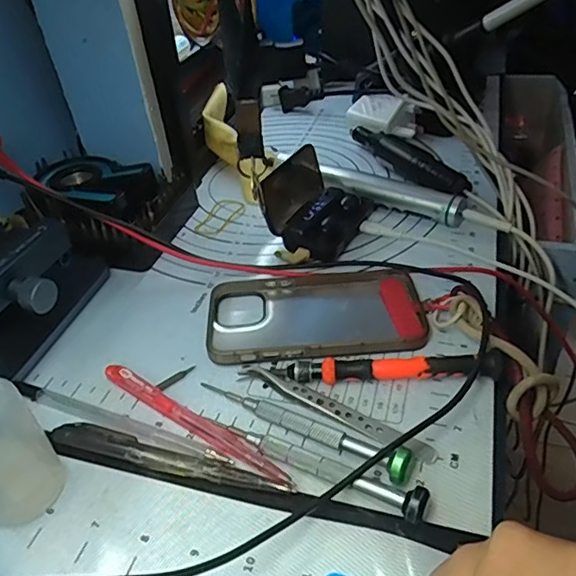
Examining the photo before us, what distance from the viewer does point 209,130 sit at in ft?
1.634

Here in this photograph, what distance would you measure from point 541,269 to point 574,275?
0.047 metres

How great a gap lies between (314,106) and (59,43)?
0.961ft

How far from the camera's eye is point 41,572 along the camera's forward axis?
0.235 m

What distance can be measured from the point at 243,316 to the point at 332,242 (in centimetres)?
8.4

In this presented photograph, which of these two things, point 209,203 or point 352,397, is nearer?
point 352,397

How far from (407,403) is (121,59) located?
322mm

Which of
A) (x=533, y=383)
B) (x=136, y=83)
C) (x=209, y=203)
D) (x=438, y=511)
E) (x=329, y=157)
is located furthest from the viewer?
(x=329, y=157)

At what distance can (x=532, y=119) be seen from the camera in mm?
752

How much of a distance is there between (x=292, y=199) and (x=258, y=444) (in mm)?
243

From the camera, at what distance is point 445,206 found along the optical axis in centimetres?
40.3

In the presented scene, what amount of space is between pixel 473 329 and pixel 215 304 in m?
0.165

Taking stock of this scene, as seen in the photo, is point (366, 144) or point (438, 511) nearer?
point (438, 511)

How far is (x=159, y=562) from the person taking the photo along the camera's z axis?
0.236 metres

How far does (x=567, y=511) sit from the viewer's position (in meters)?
0.982

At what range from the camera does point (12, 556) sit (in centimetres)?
24.2

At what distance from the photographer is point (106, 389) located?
0.314 m

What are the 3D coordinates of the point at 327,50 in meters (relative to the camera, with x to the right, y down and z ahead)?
(0.047, -0.285, 0.645)

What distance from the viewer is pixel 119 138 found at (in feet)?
1.460

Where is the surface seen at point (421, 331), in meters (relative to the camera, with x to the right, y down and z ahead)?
(0.080, 0.026, 0.324)

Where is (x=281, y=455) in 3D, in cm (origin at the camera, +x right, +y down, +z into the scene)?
(-0.3, 8.3, 26.5)

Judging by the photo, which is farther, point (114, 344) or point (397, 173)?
point (397, 173)

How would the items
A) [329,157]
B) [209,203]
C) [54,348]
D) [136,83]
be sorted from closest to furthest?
[54,348]
[136,83]
[209,203]
[329,157]
